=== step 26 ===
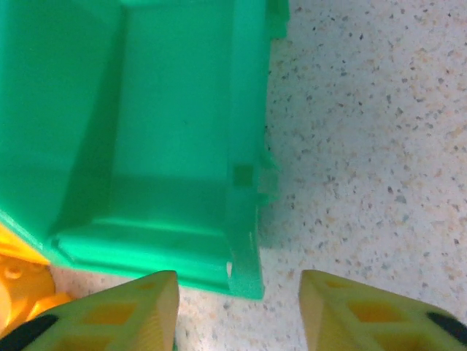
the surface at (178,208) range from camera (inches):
6.9
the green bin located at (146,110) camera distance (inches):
7.3
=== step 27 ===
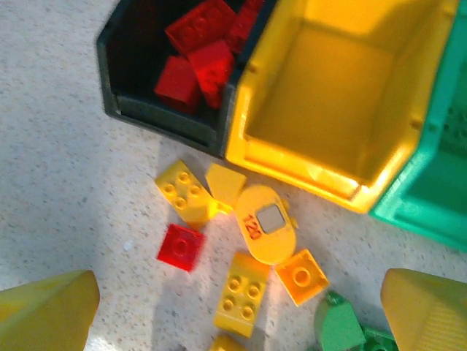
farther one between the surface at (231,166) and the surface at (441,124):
surface at (231,166)
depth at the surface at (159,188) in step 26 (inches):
7.1
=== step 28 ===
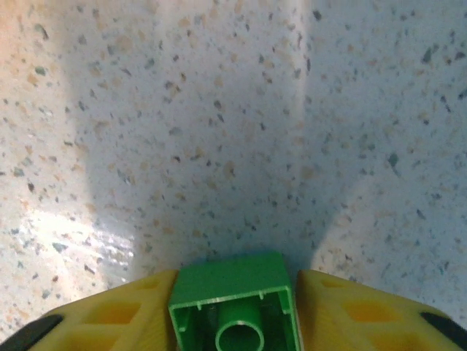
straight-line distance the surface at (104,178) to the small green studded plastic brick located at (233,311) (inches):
2.2
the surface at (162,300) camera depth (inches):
2.8
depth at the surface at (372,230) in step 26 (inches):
5.9
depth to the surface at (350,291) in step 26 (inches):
2.9
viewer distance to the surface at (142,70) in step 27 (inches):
10.7
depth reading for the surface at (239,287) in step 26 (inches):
5.0
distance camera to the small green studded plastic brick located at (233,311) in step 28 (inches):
3.2
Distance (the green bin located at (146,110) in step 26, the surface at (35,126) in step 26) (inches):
2.5
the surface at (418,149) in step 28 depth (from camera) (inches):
3.5
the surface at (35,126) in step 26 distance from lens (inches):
5.5
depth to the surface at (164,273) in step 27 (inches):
10.0
